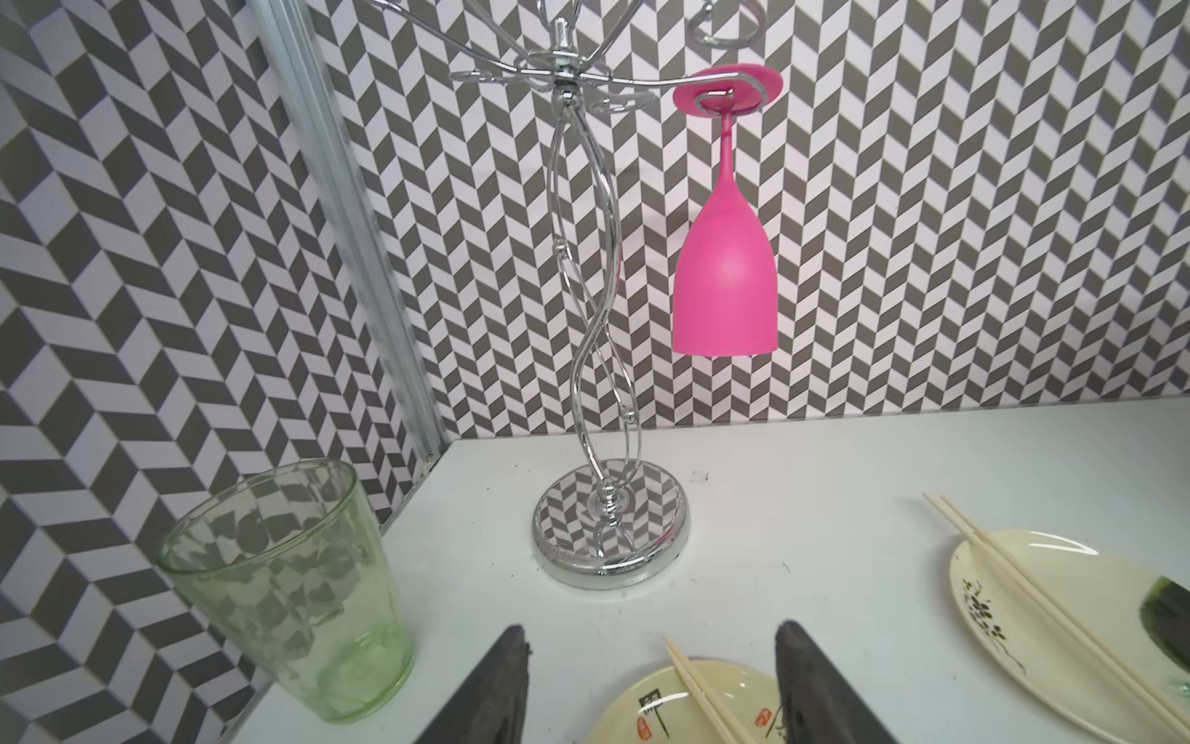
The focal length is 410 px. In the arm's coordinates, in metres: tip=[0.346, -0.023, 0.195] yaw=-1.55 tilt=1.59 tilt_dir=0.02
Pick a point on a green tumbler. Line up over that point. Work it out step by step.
Green tumbler: at (291, 593)
Where the gripper would land: below the image
Offset right in the image ≈ -0.173 m
Offset up in the image ≈ 0.081 m
Image right, in the arm's axes = (cos(yaw), sin(yaw)) = (cos(-1.55), sin(-1.55)) = (0.021, -1.000)
Image up, in the arm's axes = (-sin(yaw), cos(yaw)) = (1.000, 0.021)
Move = offset right × image right + offset up × image up = -0.173 × (0.021, -1.000) + 0.081 × (1.000, 0.021) = (0.077, 0.175) m
Target = tip + move = (0.346, -0.023) + (0.077, 0.175) = (0.423, 0.152) m
Distance to move = √(0.077² + 0.175²) = 0.191 m
Lined up before moving (within 0.02 m)? 0.191 ≥ 0.02, so no
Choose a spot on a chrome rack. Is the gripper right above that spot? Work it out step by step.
Chrome rack: at (608, 527)
Where the gripper would land: below the image
Offset right in the image ≈ -0.034 m
Offset up in the image ≈ 0.228 m
Image right, in the arm's axes = (cos(yaw), sin(yaw)) = (cos(-1.55), sin(-1.55)) = (0.021, -1.000)
Image up, in the arm's axes = (-sin(yaw), cos(yaw)) = (1.000, 0.021)
Move = offset right × image right + offset up × image up = -0.034 × (0.021, -1.000) + 0.228 × (1.000, 0.021) = (0.227, 0.039) m
Target = tip + move = (0.346, -0.023) + (0.227, 0.039) = (0.573, 0.016) m
Distance to move = √(0.227² + 0.039²) = 0.230 m
Lined up (within 0.02 m)? 0.230 ≥ 0.02, so no
